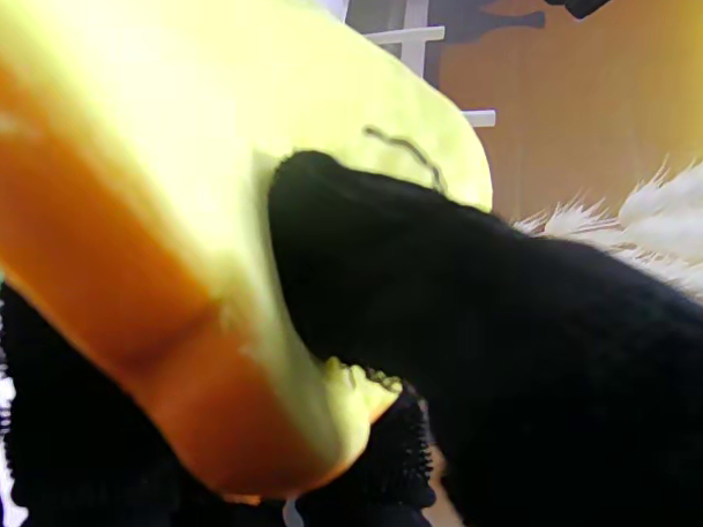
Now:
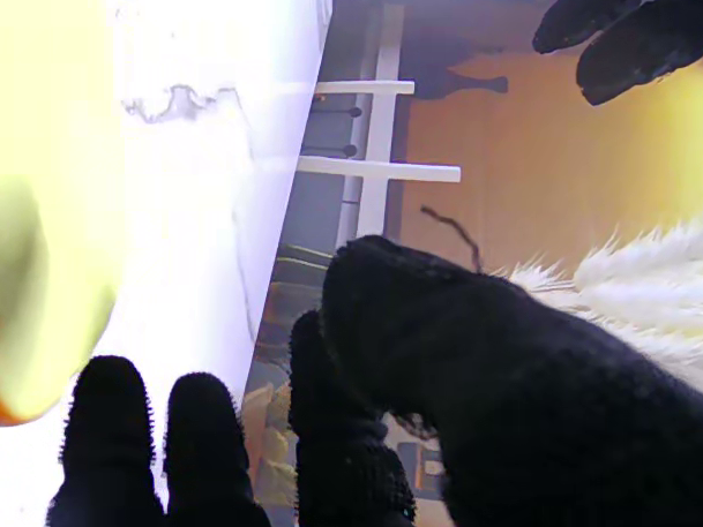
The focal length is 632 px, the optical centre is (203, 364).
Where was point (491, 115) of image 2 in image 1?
[527, 53]
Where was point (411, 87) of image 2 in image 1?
[441, 32]
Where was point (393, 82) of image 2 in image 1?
[422, 29]
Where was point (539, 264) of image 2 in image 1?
[581, 204]
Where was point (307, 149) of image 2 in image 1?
hidden
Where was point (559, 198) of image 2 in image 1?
[602, 133]
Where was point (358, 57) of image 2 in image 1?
[385, 7]
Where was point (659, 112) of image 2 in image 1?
out of view
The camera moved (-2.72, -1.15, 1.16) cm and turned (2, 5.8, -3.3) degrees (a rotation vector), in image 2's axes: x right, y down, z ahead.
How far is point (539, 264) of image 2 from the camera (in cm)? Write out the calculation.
Match in image 1: (581, 204)
Lens distortion: small
Corrected for the turn = (581, 204) rotated by (-2, -5.8, 3.3) degrees = (504, 254)
Disparity in x = 504 − 539 = -35 px
Pixels from centre = 504 − 203 = 301 px
Depth = (focal length × move right − pixels from centre × move ahead) / disparity = (632 × (-2.72) − 301 × 1.16) / (-35) = (-1719.04 − 349.16) / (-35) = -2068.2 / (-35) = 59.1 cm
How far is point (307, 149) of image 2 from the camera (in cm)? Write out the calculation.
Match in image 1: hidden, so can't triangulate
Estimated depth ≈ 74.1 cm
